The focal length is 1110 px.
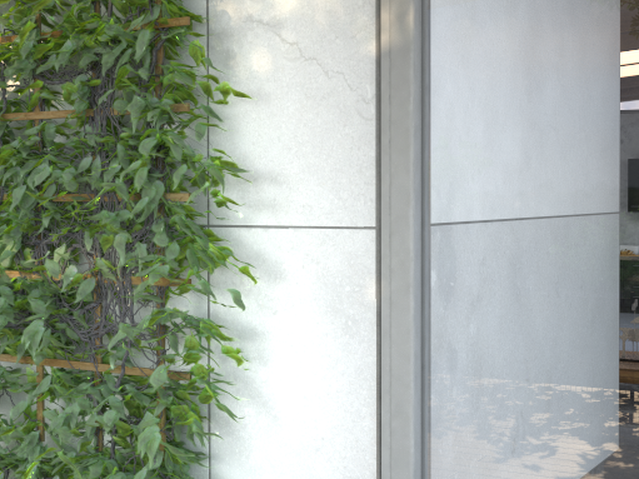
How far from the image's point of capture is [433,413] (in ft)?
8.32

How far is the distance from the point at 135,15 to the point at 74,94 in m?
0.25

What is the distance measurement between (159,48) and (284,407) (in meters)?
0.92

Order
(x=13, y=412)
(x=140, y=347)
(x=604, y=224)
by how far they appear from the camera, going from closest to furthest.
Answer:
(x=604, y=224)
(x=140, y=347)
(x=13, y=412)

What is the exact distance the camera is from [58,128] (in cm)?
291

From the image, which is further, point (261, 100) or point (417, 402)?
point (261, 100)

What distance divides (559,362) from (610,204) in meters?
0.35

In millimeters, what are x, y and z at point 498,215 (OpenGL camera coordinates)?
(388, 52, -2448)

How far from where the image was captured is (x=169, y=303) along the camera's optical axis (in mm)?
2856

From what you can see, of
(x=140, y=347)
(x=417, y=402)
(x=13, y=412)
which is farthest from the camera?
(x=13, y=412)

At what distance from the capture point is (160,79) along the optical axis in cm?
265

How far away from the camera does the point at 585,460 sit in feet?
7.80

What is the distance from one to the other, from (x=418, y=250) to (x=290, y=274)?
0.34m

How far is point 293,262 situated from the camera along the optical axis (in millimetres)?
2675

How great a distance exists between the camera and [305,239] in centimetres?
266

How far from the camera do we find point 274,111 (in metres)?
2.68

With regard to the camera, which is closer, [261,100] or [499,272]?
[499,272]

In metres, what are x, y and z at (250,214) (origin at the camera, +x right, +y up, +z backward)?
(-0.17, 0.06, -2.73)

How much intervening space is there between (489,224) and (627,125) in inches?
14.0

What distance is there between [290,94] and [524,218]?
2.10 ft

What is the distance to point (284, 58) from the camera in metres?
2.67

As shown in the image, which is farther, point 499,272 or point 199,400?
point 199,400

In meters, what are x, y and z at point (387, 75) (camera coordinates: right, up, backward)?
(0.15, 0.37, -2.52)
